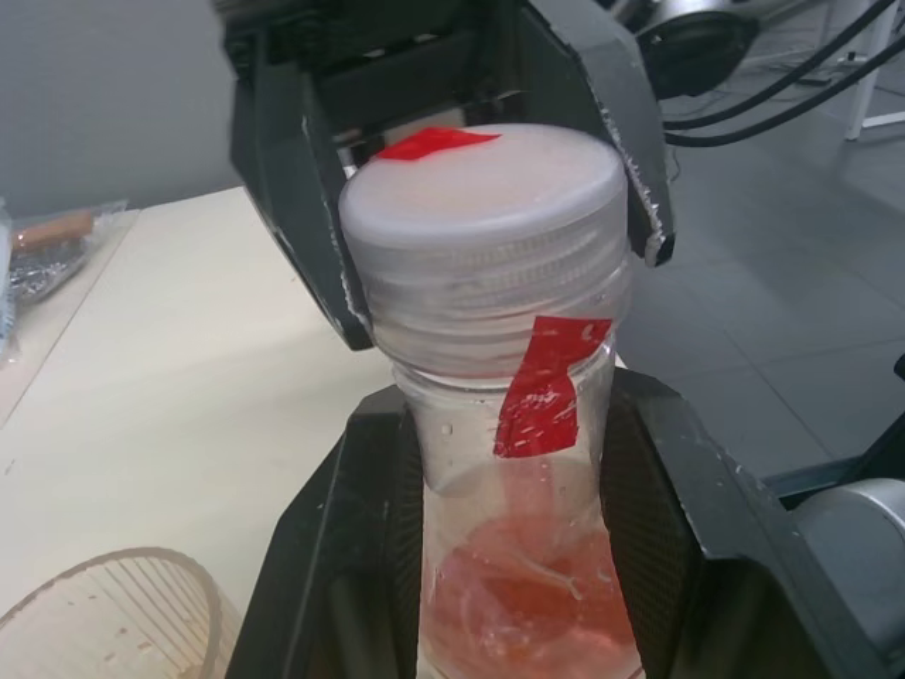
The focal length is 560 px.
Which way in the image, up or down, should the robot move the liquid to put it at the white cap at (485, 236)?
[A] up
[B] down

[A]

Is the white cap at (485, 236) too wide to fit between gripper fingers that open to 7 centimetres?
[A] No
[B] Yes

[A]

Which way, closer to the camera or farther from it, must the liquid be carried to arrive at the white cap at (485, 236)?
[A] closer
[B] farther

[A]

